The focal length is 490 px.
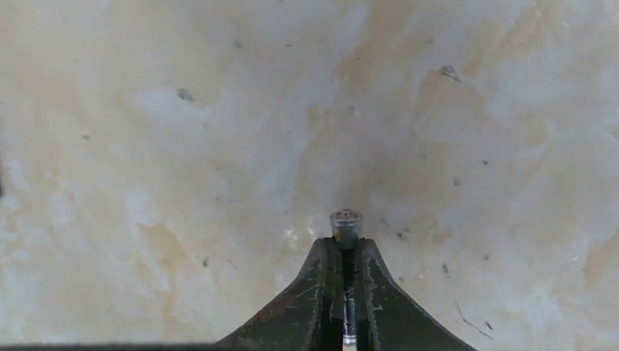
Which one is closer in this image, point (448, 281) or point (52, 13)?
point (448, 281)

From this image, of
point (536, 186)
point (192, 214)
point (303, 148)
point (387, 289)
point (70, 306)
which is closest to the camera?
point (387, 289)

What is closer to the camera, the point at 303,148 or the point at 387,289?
the point at 387,289

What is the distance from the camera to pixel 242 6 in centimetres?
14.9

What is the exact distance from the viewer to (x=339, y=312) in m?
0.094

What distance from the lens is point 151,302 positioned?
7.71 inches

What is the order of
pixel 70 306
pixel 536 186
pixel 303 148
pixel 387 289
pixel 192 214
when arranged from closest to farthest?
pixel 387 289 → pixel 536 186 → pixel 303 148 → pixel 192 214 → pixel 70 306

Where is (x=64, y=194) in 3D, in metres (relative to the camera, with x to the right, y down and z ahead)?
(-0.091, 0.007, 0.194)

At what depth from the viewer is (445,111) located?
13.7 centimetres

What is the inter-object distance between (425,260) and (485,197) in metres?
0.028

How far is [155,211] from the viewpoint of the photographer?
7.17 inches

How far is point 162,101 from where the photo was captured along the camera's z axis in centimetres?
16.8

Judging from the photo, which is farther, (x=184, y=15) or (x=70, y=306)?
(x=70, y=306)

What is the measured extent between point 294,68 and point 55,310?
0.150m

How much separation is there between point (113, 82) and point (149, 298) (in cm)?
8.2

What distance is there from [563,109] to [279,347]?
0.100 metres

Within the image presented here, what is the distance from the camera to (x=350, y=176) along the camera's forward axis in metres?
0.153

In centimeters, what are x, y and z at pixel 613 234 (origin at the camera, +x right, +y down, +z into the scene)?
(8.7, 1.7, 13.1)

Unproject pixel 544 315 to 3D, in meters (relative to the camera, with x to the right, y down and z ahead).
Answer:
(0.073, 0.043, 0.145)

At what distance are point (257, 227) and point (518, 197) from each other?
85mm

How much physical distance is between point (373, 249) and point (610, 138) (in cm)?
7.1

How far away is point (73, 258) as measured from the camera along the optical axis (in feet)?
0.664

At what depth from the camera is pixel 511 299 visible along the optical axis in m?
0.147
